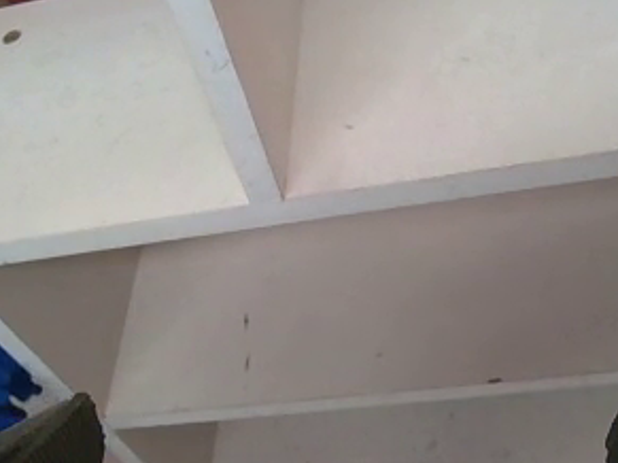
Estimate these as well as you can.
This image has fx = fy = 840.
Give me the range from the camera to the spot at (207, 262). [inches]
Around 17 in
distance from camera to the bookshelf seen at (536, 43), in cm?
Around 28 cm
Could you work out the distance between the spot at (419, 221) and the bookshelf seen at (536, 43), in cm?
Around 15 cm
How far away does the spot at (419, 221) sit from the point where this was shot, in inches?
Around 16 in
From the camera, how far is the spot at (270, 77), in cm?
Around 27 cm
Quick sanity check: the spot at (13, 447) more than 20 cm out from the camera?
No
